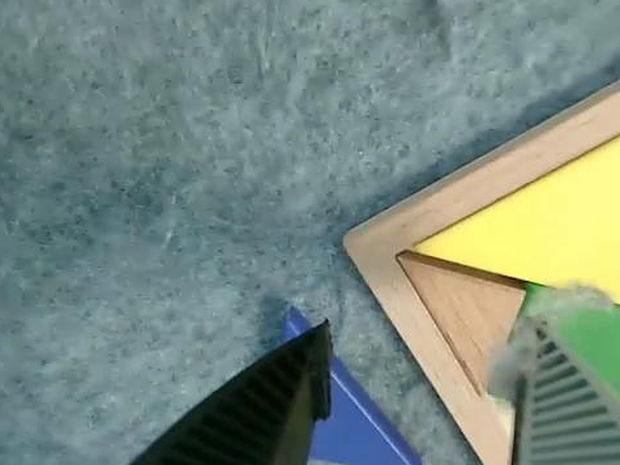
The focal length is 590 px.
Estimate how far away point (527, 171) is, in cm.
14.2
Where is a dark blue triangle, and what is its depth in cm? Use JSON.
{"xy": [355, 438], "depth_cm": 17.4}
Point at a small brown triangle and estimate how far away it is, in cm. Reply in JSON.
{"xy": [474, 304], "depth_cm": 15.6}
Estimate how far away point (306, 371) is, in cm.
11.6
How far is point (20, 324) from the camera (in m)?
0.177
